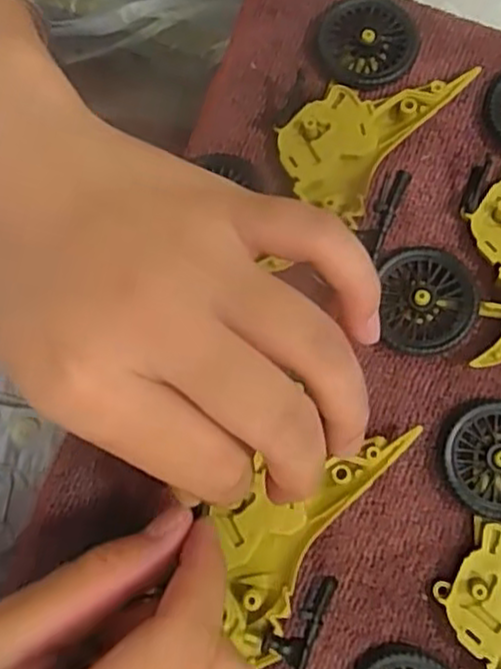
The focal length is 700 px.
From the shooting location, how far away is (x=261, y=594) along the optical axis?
0.735ft

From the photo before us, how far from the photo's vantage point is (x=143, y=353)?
0.156m

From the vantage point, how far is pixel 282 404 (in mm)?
160

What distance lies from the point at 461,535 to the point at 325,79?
168mm

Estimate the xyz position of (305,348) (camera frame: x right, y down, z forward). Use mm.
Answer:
(13, 3, 162)

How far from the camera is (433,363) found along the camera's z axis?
0.780ft

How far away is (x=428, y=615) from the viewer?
0.228m

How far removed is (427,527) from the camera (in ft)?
0.763

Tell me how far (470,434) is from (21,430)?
0.188 meters

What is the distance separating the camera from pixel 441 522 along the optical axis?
0.233m

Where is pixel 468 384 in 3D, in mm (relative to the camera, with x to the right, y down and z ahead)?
(75, 17, 236)

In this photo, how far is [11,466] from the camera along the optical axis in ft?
1.007

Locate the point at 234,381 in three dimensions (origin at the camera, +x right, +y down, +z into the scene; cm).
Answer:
(-0.3, 1.0, 15.9)

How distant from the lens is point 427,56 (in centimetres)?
24.9

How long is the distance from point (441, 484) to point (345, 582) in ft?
0.147

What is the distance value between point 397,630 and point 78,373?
0.143 metres

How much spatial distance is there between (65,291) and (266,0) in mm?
161

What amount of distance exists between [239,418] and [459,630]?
0.116 meters
